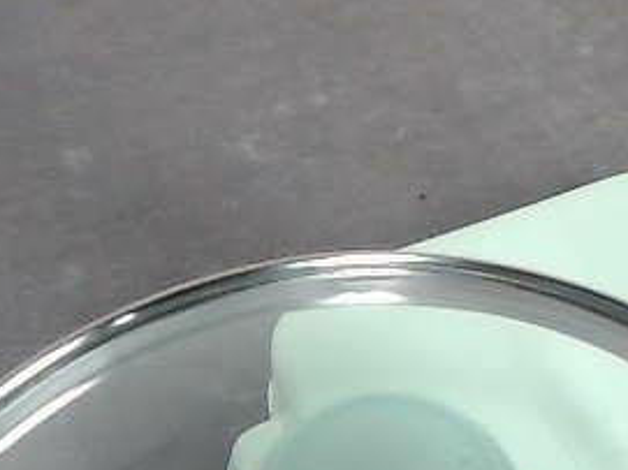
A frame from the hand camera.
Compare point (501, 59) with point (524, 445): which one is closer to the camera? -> Point (524, 445)
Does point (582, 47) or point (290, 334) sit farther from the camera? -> Point (582, 47)
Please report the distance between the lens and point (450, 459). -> 10.2 centimetres
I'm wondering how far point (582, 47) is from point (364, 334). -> 40.0 centimetres
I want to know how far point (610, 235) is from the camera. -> 34.2 centimetres
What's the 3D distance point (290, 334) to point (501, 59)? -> 39.0 centimetres
